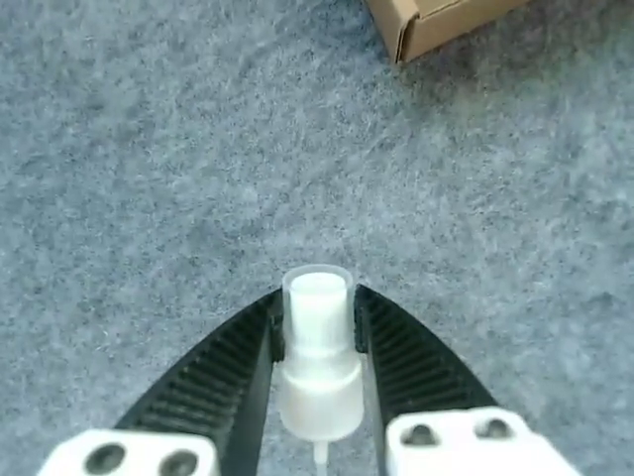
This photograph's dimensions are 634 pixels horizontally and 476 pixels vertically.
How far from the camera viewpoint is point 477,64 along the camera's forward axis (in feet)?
0.532

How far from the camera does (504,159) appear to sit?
0.539ft

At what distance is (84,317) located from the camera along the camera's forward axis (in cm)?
19.1

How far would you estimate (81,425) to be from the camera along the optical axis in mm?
197

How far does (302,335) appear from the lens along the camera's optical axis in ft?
0.408

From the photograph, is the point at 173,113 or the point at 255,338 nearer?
the point at 255,338

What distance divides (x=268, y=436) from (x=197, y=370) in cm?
10.4

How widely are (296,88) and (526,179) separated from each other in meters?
0.092

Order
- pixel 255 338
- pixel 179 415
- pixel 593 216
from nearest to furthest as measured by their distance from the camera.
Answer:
pixel 179 415
pixel 255 338
pixel 593 216

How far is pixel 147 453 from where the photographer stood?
73 millimetres

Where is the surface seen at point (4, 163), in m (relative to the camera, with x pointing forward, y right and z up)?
(0.188, -0.131, 0.032)

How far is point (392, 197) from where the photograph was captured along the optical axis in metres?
0.171

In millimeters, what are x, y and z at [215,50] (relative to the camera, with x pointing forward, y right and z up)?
(172, -39, 72)

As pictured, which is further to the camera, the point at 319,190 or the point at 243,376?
the point at 319,190

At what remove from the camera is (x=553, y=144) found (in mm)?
162

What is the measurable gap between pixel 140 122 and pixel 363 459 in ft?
0.534

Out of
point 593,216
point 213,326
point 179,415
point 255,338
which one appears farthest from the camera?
point 213,326

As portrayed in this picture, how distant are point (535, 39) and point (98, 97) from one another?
0.547ft

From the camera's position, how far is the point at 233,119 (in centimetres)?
17.4

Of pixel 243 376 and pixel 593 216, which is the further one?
pixel 593 216

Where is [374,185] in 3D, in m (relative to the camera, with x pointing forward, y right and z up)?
(0.171, 0.022, 0.020)

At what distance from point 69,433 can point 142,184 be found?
0.379 ft

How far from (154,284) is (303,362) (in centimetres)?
8.9
